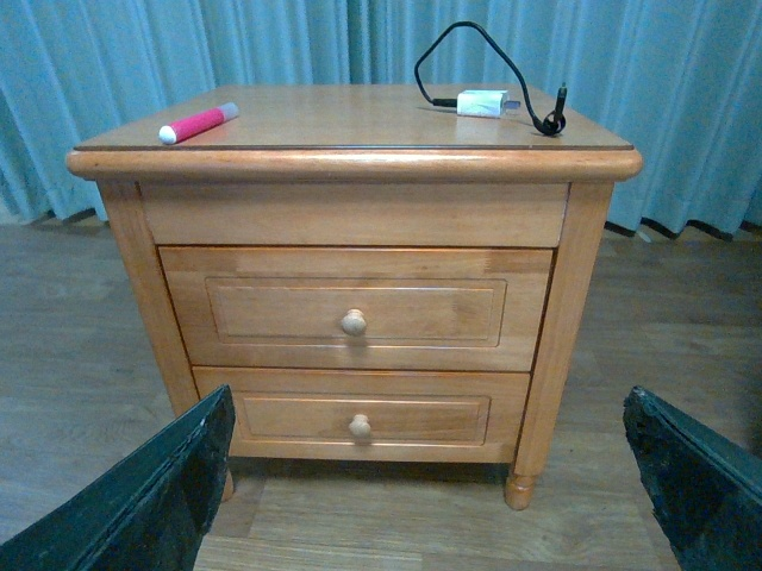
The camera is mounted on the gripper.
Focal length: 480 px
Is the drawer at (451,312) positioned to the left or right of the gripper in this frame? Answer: Right
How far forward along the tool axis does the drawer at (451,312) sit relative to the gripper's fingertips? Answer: 12.6 inches
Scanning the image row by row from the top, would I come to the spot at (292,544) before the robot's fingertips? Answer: No
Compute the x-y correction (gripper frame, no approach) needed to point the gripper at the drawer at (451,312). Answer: Right 2.4 inches / down 7.2 inches
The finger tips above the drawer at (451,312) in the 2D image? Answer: No
